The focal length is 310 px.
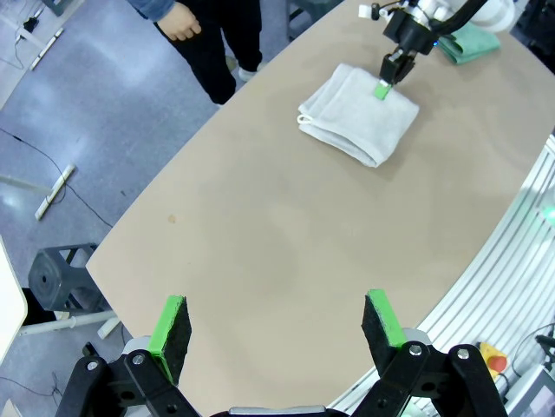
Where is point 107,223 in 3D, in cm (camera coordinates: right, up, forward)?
(-100.4, -5.9, 168.6)

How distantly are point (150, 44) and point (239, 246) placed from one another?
1925mm

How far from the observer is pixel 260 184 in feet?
2.04

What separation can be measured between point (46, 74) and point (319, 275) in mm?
2892

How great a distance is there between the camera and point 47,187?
1.83 m

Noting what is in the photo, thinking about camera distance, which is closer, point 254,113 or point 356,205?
point 356,205

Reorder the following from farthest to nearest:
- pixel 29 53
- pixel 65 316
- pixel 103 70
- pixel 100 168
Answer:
pixel 29 53 > pixel 103 70 > pixel 100 168 > pixel 65 316

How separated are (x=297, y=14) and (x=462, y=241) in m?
1.53

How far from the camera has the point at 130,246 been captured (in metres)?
0.66

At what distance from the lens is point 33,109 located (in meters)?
2.00

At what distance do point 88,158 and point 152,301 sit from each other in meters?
1.60

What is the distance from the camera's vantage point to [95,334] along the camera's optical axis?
1.58 meters

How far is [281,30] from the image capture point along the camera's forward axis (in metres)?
1.68

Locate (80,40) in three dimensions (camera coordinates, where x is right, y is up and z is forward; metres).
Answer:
(-1.676, 1.475, 2.012)

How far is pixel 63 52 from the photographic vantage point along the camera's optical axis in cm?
203.1

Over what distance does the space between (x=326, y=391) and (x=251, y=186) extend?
17.05 inches

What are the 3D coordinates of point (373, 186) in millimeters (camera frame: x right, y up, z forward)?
(185, 53, 583)

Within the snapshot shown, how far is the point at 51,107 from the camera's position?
76.60 inches

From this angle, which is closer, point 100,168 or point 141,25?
point 100,168

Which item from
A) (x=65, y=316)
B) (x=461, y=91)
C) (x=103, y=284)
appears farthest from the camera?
(x=65, y=316)

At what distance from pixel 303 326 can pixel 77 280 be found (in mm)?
1292

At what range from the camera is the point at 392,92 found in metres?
0.58
